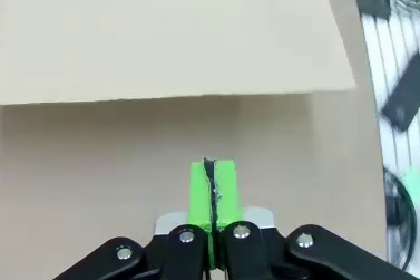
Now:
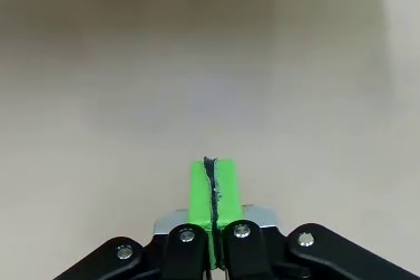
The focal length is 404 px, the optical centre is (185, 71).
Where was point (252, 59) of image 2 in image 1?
[221, 141]
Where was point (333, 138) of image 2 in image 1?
[276, 189]
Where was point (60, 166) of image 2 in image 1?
[101, 212]
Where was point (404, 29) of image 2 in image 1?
[324, 115]
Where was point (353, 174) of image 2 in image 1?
[292, 212]
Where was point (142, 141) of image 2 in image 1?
[153, 194]
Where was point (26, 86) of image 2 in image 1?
[76, 161]
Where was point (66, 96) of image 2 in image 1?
[104, 167]
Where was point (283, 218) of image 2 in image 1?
hidden
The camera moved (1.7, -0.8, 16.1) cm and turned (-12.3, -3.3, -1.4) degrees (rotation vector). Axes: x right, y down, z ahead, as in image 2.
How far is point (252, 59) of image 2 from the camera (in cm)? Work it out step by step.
Match in image 1: (221, 141)
Lens distortion: small
Without the rotation = (221, 141) rotated by (12.3, 3.3, 1.4) degrees = (243, 55)
Shift in x = 243 - 252 = -9 px, too small to triangulate
Estimated depth: about 27.0 cm
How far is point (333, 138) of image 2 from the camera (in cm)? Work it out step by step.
Match in image 1: (276, 189)
Lens distortion: too large to triangulate
Estimated depth: about 26.5 cm
